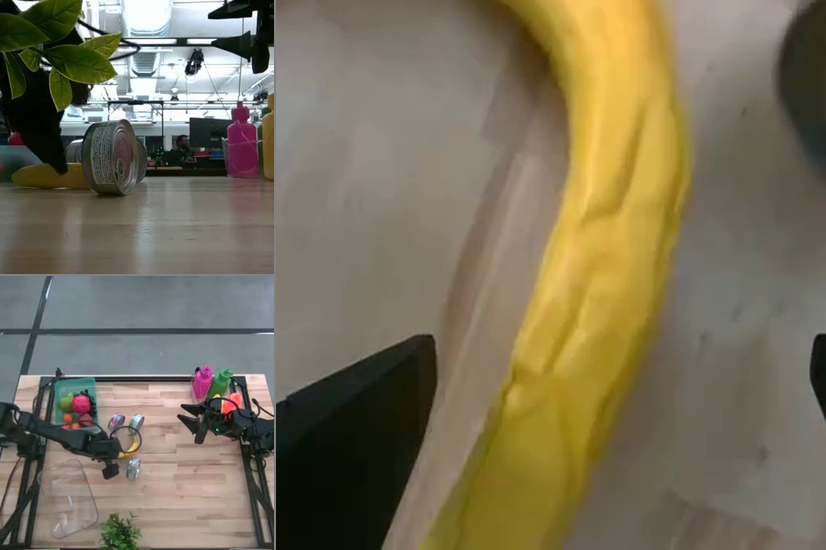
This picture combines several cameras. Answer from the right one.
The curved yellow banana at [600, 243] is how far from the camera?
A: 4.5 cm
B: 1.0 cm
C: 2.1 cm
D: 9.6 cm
D
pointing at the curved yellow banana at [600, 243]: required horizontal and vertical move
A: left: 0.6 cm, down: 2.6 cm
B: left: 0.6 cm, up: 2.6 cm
B
